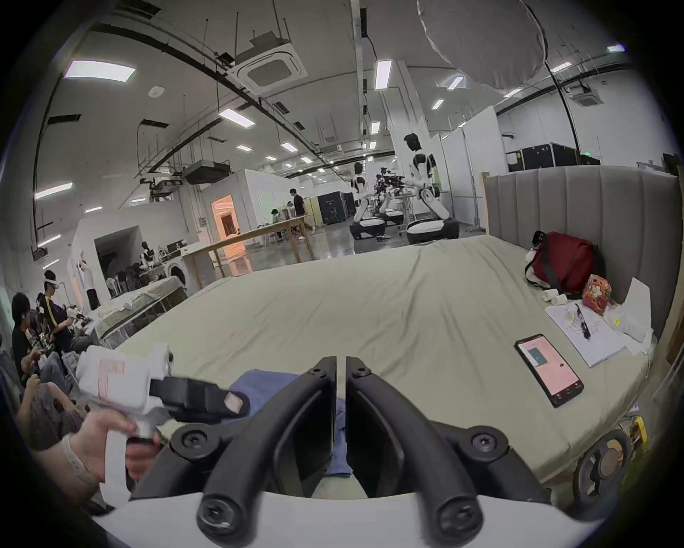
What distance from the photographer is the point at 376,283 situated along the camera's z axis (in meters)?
0.73

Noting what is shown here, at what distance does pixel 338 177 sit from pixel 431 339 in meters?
8.35

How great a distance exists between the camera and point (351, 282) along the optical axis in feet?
2.59

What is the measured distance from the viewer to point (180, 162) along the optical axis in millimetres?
5188

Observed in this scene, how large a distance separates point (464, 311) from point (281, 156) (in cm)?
931.8

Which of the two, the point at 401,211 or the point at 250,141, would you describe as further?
the point at 250,141

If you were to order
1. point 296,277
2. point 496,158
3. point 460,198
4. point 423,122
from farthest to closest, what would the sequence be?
point 460,198
point 423,122
point 496,158
point 296,277

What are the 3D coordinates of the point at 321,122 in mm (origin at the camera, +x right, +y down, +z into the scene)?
(-875, -6547, 7142)

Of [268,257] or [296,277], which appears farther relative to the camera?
[268,257]

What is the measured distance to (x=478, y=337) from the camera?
342 mm

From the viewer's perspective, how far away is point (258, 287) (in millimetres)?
1009

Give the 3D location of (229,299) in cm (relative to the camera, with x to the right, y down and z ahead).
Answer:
(-56.5, 12.8, 91.4)

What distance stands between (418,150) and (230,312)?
270.6cm

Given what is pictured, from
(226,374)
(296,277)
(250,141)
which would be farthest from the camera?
(250,141)

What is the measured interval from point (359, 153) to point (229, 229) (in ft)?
20.75

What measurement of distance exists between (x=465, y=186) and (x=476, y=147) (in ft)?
2.78

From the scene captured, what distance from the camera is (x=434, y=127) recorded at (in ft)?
21.51

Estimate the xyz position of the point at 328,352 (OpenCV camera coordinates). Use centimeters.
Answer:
(-2.9, 17.1, 42.5)

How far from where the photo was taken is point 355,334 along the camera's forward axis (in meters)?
0.47

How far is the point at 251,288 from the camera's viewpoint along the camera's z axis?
1009 mm

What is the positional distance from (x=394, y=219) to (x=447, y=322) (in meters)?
4.67

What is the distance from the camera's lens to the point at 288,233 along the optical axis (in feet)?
6.88

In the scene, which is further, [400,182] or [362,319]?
[400,182]
